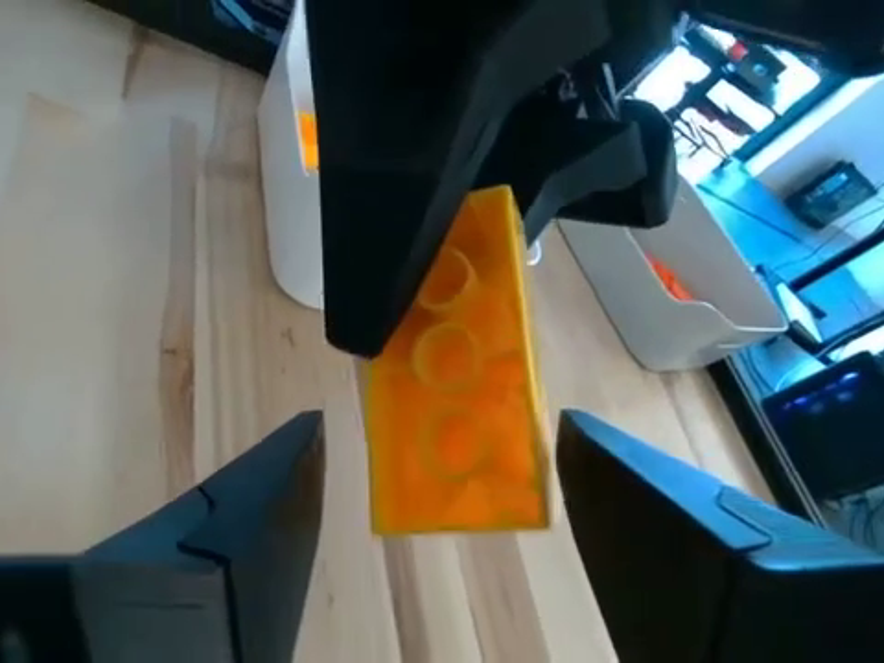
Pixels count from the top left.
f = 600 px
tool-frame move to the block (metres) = right 0.001; up 0.014; back 0.001
